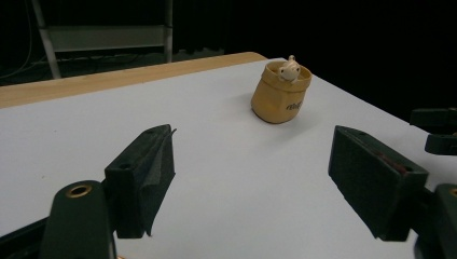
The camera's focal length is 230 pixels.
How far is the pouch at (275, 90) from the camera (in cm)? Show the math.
Real size ≈ 7.5 cm
Endpoints: (258, 83), (302, 101)
Size in the image = √((302 - 258)² + (101 - 83)²) = 48 px
Distance = focal length × real size / size in the image = 230 × 7.5 / 48 = 35.9 cm
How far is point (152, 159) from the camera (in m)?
0.077
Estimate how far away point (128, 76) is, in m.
0.458
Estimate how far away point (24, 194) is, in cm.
21.6
